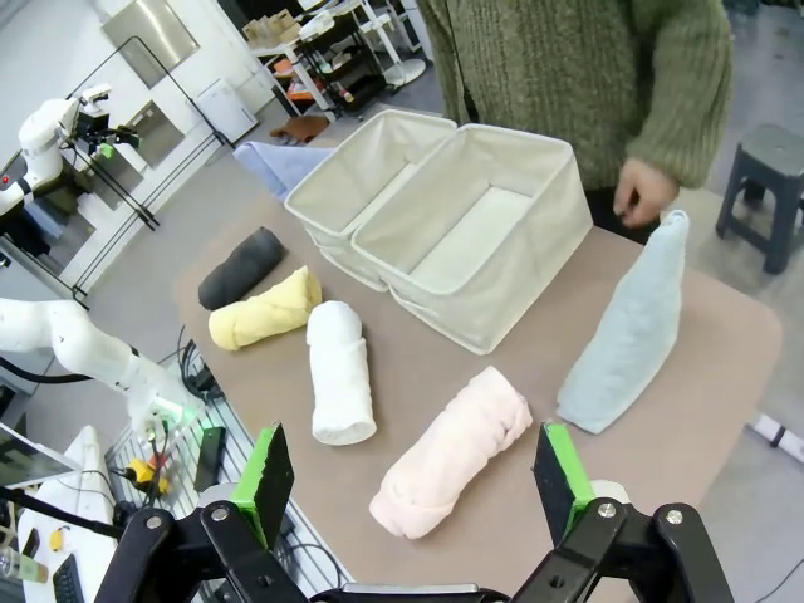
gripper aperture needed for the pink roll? around 0.073 meters
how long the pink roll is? around 0.211 meters
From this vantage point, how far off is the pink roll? around 0.475 meters
